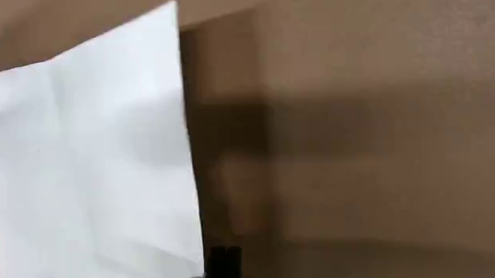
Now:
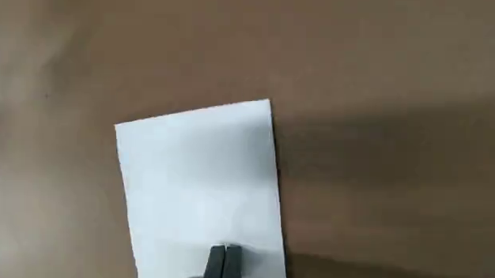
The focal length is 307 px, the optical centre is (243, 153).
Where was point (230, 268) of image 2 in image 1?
on the gripper
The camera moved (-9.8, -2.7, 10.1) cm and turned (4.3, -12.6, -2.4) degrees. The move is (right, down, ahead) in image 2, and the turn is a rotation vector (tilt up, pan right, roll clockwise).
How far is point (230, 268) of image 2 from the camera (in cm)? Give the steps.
Match in image 1: it moves with the camera, so can't triangulate
Depth ~ 12.6 cm
